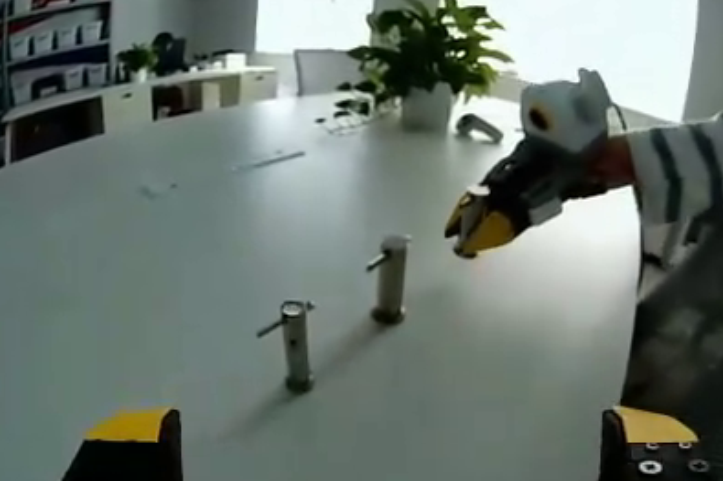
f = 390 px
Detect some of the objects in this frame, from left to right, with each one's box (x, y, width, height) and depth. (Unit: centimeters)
- green potted plant: [117, 44, 40, 38]; 243.8 cm
- metal cylinder with pin: [256, 300, 59, 93]; 20.1 cm
- gray office chair: [293, 49, 71, 48]; 168.2 cm
- metal cylinder with pin: [366, 234, 44, 92]; 29.0 cm

